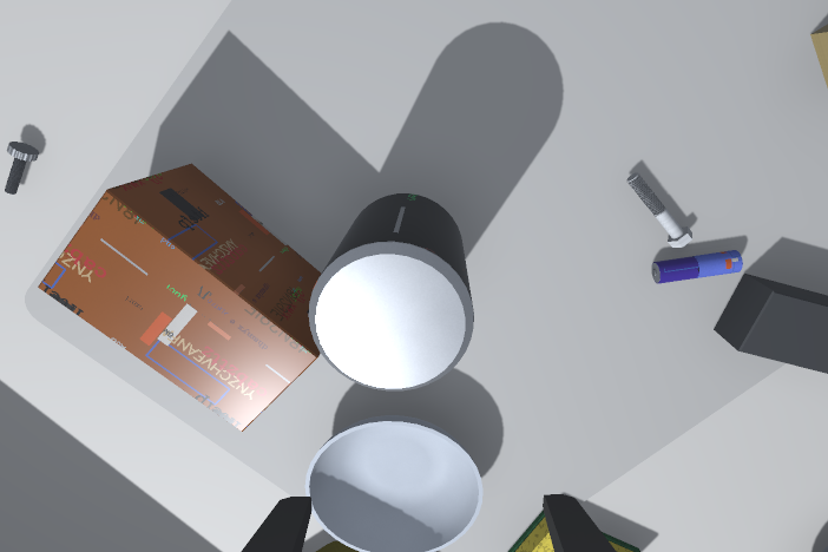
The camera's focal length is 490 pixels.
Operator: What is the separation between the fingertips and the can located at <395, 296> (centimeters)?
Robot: 11.1cm
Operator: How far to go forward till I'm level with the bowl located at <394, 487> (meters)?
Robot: 0.223m
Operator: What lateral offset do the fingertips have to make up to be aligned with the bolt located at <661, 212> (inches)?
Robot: right 5.6in
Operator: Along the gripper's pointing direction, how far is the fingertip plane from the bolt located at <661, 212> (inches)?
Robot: 8.1in
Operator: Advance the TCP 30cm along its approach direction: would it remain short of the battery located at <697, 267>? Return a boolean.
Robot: false
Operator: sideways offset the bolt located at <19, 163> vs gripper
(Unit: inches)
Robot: left 9.6in
